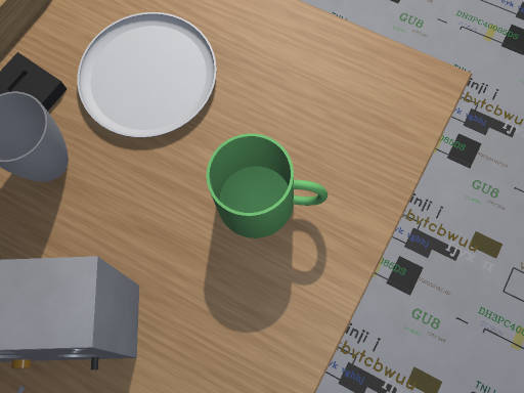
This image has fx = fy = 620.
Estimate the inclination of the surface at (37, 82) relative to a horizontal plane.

0°

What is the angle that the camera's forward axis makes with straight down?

18°

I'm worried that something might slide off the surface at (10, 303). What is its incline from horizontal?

0°

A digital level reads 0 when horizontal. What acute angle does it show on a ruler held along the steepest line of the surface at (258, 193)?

0°

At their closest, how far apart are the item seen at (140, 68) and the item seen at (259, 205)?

8 cm

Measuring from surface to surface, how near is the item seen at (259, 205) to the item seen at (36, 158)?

17 cm

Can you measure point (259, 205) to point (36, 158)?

25 cm

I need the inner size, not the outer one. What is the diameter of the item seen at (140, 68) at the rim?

17 cm

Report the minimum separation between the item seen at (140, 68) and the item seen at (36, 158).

4 cm

